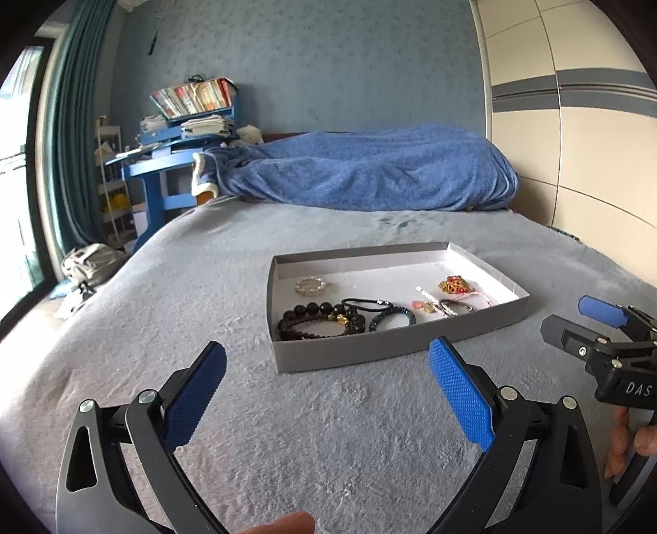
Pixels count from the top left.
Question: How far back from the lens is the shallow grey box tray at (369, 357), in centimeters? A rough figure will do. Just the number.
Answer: 20

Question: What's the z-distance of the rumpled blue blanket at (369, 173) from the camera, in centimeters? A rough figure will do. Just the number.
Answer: 90

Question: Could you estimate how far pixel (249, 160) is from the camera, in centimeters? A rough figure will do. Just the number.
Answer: 95

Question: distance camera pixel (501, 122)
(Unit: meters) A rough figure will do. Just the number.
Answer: 1.36

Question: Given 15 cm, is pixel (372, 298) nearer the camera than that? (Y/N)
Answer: N

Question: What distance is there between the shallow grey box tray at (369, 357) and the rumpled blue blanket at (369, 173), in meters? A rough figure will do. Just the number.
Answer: 0.84

